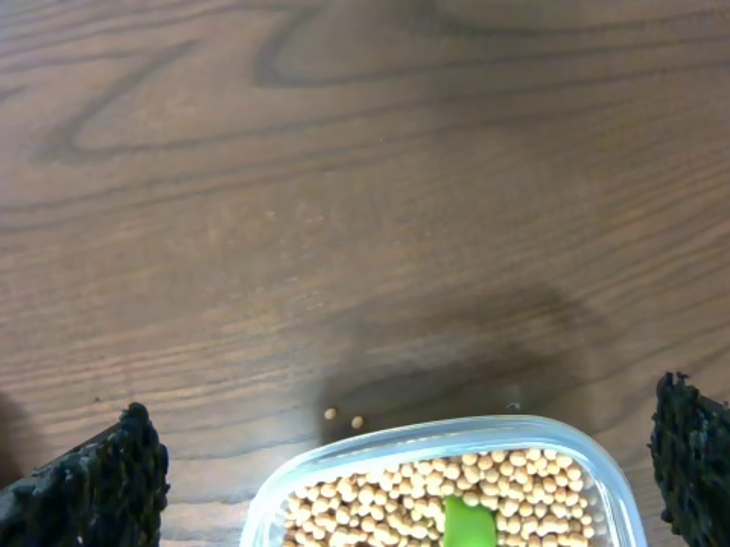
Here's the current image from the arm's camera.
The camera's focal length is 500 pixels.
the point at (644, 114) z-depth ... 253 mm.
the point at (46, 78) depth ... 309 mm.
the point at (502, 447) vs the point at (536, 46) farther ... The point at (536, 46).
